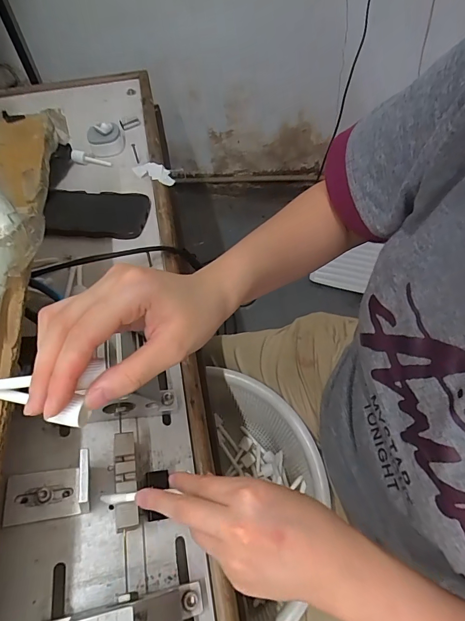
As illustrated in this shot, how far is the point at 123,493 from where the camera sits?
28.5 cm

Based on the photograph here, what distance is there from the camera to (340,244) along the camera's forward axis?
37.3 centimetres

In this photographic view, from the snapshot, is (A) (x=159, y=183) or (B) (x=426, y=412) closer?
(B) (x=426, y=412)

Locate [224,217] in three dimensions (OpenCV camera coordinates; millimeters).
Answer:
(-34, -398, 1579)

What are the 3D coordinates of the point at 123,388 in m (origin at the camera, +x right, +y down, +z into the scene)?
(-0.062, 0.045, 0.212)

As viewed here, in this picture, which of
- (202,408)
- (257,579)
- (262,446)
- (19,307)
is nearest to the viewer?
(257,579)

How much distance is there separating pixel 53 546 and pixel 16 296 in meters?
0.192

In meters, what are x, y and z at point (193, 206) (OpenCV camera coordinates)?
(-0.167, -0.443, 1.585)

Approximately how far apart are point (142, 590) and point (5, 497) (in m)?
0.127

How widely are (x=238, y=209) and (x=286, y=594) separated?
1.518 meters

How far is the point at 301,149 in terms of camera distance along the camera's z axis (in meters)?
1.416

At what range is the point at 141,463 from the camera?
33.2 centimetres

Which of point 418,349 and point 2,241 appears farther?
point 2,241

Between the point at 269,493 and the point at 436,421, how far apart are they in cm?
11.4

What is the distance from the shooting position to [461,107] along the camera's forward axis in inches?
8.22

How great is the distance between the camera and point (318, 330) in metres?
0.577

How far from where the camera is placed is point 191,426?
1.202 ft

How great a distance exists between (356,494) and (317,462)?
0.108 metres

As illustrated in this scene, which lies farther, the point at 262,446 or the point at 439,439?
the point at 262,446

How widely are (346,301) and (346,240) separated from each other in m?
0.931

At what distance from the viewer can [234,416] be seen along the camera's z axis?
65.4 cm

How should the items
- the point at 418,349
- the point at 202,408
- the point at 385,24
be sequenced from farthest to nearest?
the point at 385,24 > the point at 202,408 > the point at 418,349

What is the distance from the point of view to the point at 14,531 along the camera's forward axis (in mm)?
277
